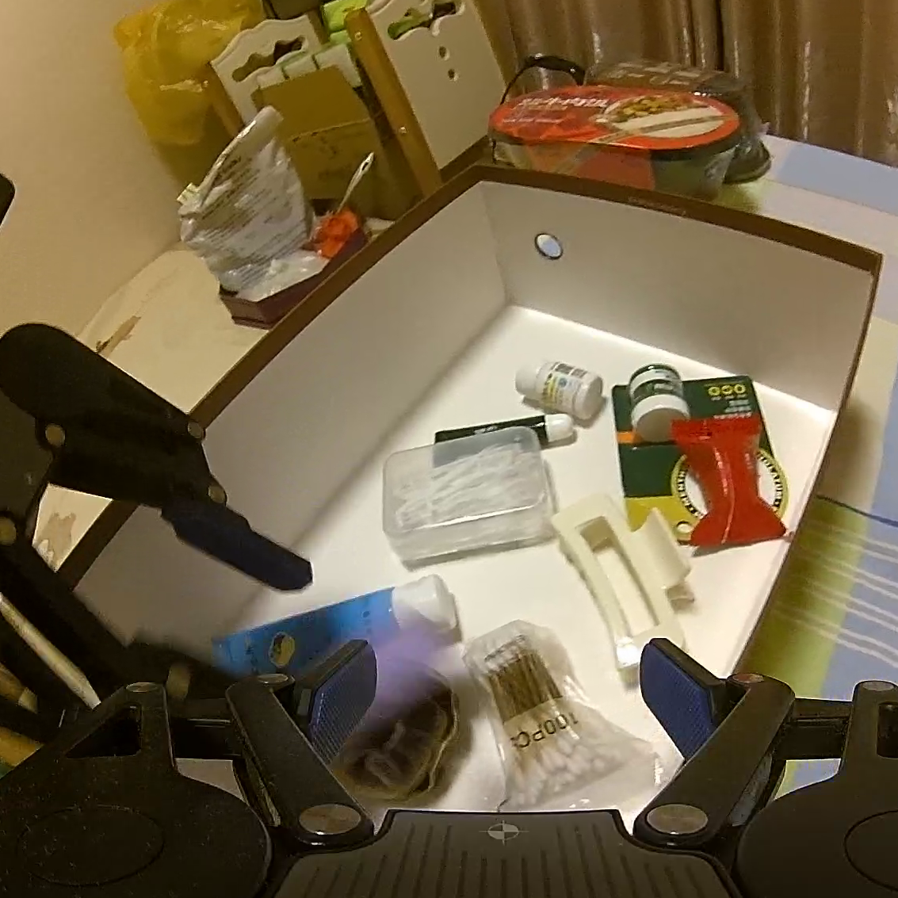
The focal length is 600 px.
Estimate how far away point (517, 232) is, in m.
0.35
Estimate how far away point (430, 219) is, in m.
0.31
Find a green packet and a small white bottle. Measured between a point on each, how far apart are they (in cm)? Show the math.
Green packet: pixel (655, 475), depth ≈ 31.1 cm
Small white bottle: pixel (567, 388), depth ≈ 32.6 cm
Gap across the image ≈ 6.7 cm
Depth gap = 32.6 - 31.1 = 1.5 cm
Total distance = sqrt(gap across the image^2 + depth gap^2) = sqrt(6.7^2 + 1.5^2) = 6.9 cm
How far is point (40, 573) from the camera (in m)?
0.12
